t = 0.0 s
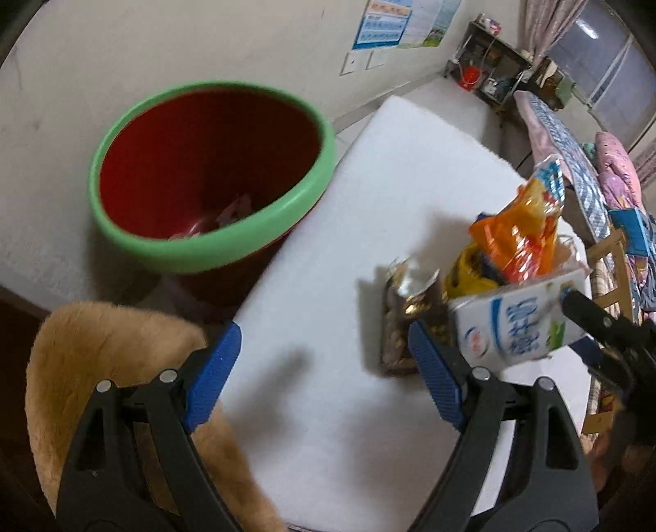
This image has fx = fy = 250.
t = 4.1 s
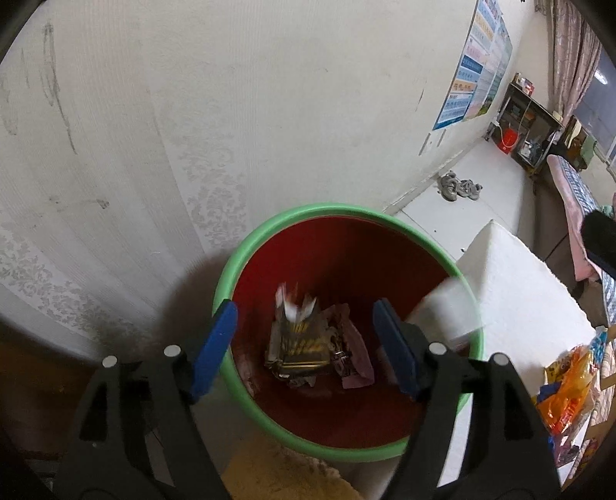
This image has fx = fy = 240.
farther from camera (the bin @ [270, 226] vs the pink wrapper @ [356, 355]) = the pink wrapper
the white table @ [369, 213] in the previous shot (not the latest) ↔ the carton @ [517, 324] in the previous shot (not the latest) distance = 152 millimeters
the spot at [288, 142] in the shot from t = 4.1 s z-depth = 287 millimeters
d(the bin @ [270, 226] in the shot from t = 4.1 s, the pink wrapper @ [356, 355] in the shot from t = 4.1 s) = 263 millimeters
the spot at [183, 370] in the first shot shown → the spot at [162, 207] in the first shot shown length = 316 millimeters
